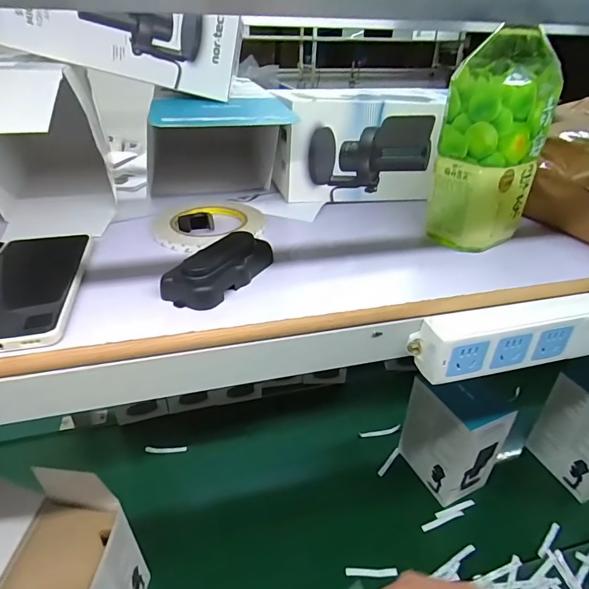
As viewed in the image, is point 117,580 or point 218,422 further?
point 218,422

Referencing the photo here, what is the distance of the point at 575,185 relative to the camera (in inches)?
16.61

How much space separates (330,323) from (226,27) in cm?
33.1

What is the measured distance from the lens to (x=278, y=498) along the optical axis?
1.094 meters

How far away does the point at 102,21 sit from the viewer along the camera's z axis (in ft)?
1.363

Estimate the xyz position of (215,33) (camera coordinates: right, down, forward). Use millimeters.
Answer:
(-82, -271, 428)

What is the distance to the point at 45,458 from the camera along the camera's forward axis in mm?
980

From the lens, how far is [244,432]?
113.8cm

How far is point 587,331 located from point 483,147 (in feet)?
0.607

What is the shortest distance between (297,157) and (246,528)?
3.260ft

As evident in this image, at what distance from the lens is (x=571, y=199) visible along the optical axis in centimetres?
43.4

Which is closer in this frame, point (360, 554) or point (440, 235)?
point (440, 235)

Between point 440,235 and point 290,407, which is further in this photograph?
point 290,407

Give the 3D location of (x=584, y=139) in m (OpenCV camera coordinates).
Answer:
(0.287, -0.154, 0.408)

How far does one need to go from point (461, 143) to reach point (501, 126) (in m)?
0.034

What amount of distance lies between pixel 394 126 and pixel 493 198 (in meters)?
0.165

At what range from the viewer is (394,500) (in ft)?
3.090

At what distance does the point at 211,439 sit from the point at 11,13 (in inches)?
39.06

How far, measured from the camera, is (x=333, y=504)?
1.037 m

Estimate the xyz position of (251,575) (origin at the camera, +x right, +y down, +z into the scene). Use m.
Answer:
(-0.107, 0.708, 1.038)

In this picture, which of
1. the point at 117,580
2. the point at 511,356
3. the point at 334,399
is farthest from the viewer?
the point at 334,399

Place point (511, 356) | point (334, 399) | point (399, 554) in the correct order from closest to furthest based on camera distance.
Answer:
point (511, 356), point (399, 554), point (334, 399)

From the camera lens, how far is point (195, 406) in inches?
39.11
